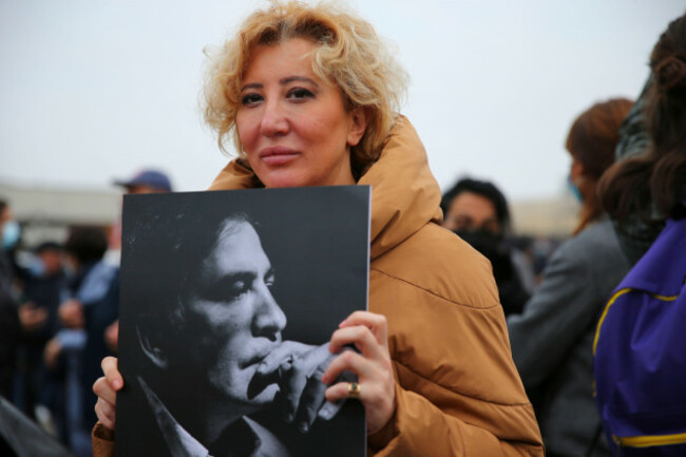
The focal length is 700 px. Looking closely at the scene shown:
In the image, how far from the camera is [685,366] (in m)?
1.58

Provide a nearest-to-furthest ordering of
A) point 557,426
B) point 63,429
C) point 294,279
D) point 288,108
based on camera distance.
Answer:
point 294,279 < point 288,108 < point 557,426 < point 63,429

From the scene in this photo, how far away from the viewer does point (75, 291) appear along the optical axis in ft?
20.8

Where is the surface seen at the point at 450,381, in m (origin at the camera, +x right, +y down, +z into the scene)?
(0.22, 0.31, 1.43)

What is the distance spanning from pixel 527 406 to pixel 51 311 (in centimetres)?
681

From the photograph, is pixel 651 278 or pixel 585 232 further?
pixel 585 232

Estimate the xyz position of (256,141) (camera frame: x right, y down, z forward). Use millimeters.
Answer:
(-208, -209, 1687)

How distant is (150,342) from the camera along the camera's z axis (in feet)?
4.73

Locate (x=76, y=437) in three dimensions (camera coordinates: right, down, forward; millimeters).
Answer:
(-2118, 1661, 5539)

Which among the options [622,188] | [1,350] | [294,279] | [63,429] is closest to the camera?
[294,279]

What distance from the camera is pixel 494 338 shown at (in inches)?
59.5

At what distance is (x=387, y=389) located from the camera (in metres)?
1.25

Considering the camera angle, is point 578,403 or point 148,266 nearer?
point 148,266

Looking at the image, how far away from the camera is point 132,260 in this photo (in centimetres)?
149

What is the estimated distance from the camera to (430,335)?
4.75 ft

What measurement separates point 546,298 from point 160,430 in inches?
65.8

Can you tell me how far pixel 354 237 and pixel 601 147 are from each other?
6.36 ft

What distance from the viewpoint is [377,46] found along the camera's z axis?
5.85 feet

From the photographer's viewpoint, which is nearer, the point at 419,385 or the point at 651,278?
the point at 419,385

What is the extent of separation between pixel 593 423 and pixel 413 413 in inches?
57.5

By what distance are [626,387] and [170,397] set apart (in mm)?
1090

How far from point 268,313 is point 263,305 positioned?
0.02 meters

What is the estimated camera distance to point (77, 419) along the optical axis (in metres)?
5.90
